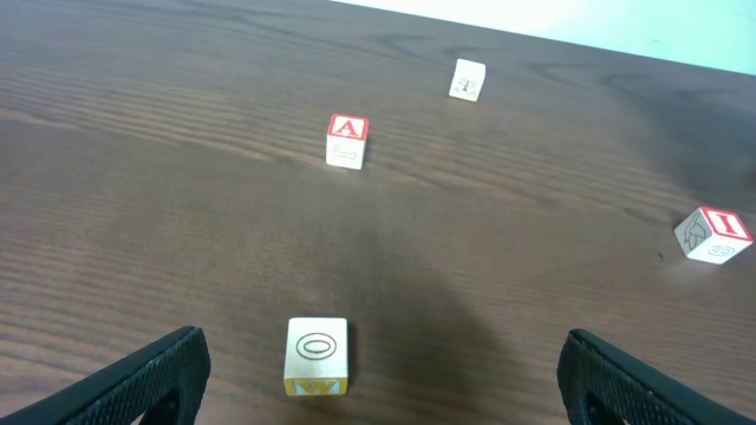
Query: What's the real length of the pale block at (x=347, y=129), longest dimension? (in centimetres)
Result: 4.1 cm
Query: Could you tell me the width of the pale block at (x=347, y=129)? (in centimetres)
Result: 2.9 cm
Query: Quick one: depth of the pale block at (x=347, y=129)? (in centimetres)
Result: 29.8 cm
